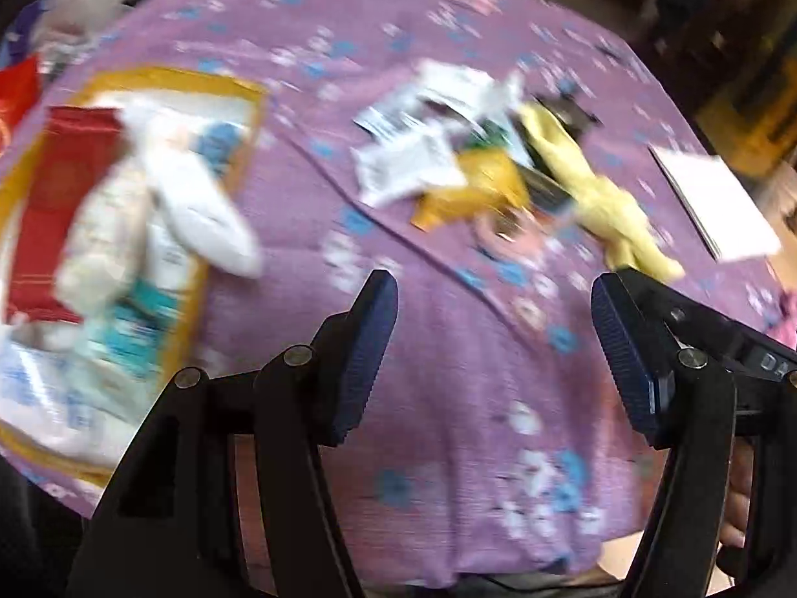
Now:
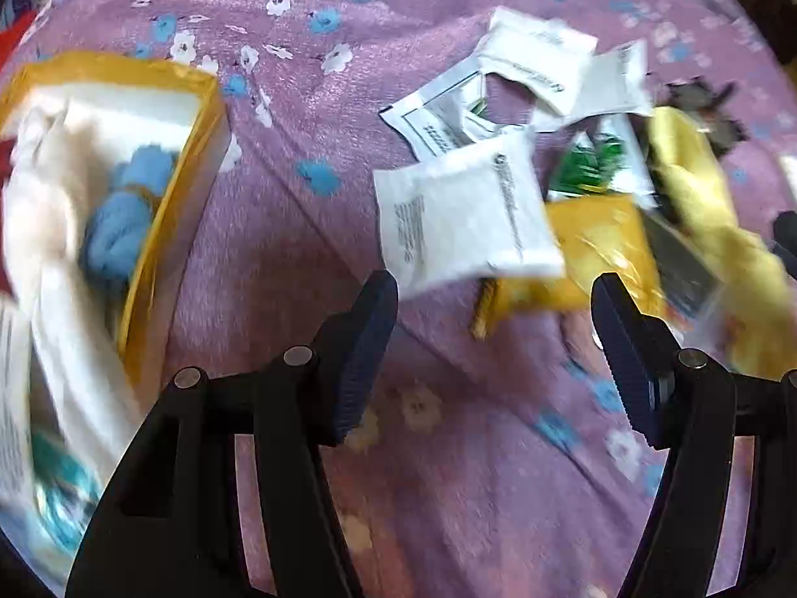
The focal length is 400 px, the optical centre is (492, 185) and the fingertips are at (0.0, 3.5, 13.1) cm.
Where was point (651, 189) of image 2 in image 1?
[527, 154]
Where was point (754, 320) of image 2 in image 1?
[611, 236]
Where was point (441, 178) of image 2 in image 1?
[392, 149]
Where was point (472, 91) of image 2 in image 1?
[410, 103]
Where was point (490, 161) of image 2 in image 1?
[422, 139]
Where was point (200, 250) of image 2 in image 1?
[251, 188]
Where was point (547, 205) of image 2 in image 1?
[457, 157]
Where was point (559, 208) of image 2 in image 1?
[464, 157]
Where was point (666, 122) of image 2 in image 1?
[535, 115]
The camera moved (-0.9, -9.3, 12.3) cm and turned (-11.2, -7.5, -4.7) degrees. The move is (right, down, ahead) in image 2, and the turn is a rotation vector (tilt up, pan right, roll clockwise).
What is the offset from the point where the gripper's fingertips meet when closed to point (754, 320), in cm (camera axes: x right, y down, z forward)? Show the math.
Match in image 1: (611, 236)
Lens distortion: too large to triangulate
Depth ~ 19.5 cm
Right of the camera ~ 15.9 cm
Down from the camera ~ 8.2 cm
From the fingertips = (right, down, depth) - fingertips = (15.9, 8.2, 19.5) - (0.0, 3.5, 13.1) = (15.9, 4.7, 6.4) cm
Between the fingers? no
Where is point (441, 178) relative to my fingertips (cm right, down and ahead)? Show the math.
Match in image 1: (392, 149)
Lens distortion: small
With the camera's turn undone = (392, 149) rotated by (11.2, 7.5, 4.7) degrees = (450, 63)
Shift in y = 63 - 178 = -115 px
Pixels from centre = 63 - 185 = -122 px
Depth = (focal length * move down - pixels from centre * move ahead) / shift = (400 * (-9.3) - (-122) * 12.3) / (-115) = (-3720 - (-1500.6)) / (-115) = -2219.4 / (-115) = 19.3 cm
Right of the camera = (x - centre x) * depth / focal length = (441 - 492) * 19.3 / 400 = -2.5 cm
Down from the camera = (y - centre y) * depth / focal length = (178 - 185) * 19.3 / 400 = -0.3 cm
From the fingertips = (right, down, depth) - fingertips = (-2.5, -0.3, 19.3) - (0.0, 3.5, 13.1) = (-2.5, -3.8, 6.2) cm
Between the fingers? no
